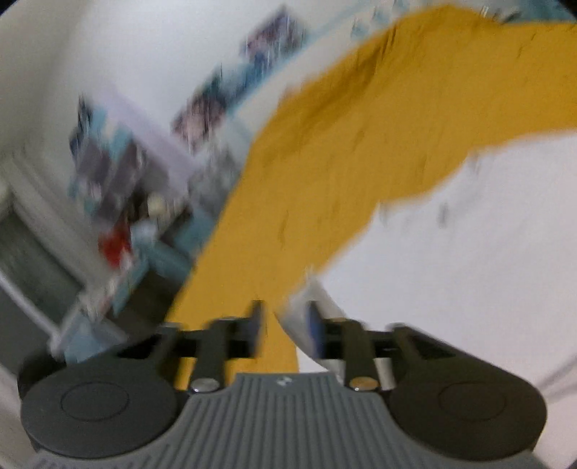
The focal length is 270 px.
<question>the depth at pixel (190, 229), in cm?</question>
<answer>211.7 cm</answer>
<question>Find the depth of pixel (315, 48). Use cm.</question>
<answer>145.7 cm</answer>
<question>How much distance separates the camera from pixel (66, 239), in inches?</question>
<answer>91.9 in</answer>
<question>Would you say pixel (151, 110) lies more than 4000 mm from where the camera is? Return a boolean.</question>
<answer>false</answer>
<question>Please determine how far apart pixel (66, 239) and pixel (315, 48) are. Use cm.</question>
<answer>315.0 cm</answer>
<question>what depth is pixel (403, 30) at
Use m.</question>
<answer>0.995 m</answer>
